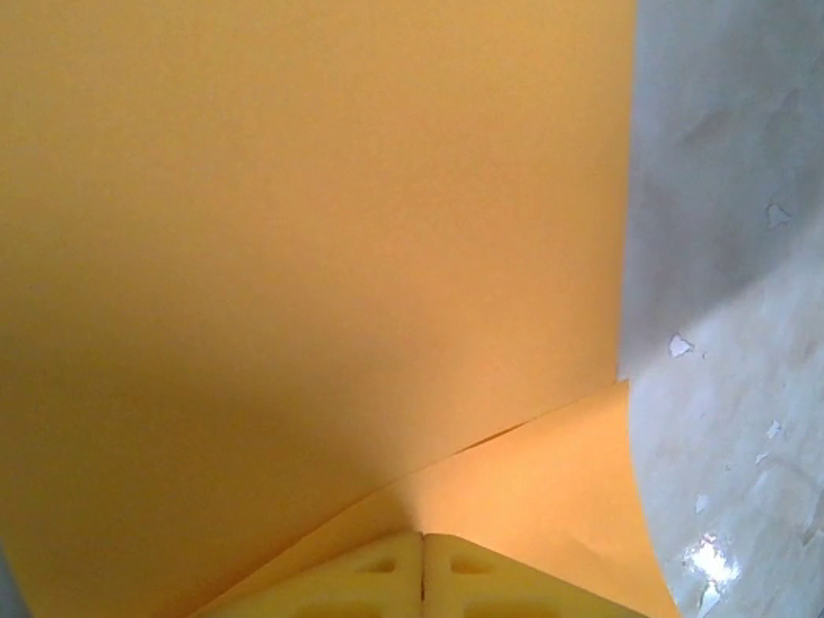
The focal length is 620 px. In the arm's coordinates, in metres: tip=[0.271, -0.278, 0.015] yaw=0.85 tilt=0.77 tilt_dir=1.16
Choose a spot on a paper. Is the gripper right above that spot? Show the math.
Paper: at (275, 231)
Spot straight below the gripper: (412, 559)
Error right in the image ≈ -0.022 m
Error up in the image ≈ 0.050 m
Image right, in the arm's axes = (cos(yaw), sin(yaw)) = (cos(0.85), sin(0.85)) = (0.660, 0.751)
Image up, in the arm's axes = (-sin(yaw), cos(yaw)) = (-0.751, 0.660)
Move = error right × image right + error up × image up = -0.022 × (0.660, 0.751) + 0.050 × (-0.751, 0.660) = (-0.052, 0.016) m
Goal = tip + move = (0.271, -0.278) + (-0.052, 0.016) = (0.219, -0.262) m
Length of the move = √((-0.052)² + 0.016²) = 0.054 m
Lined up (within 0.02 m)? 0.054 ≥ 0.02, so no
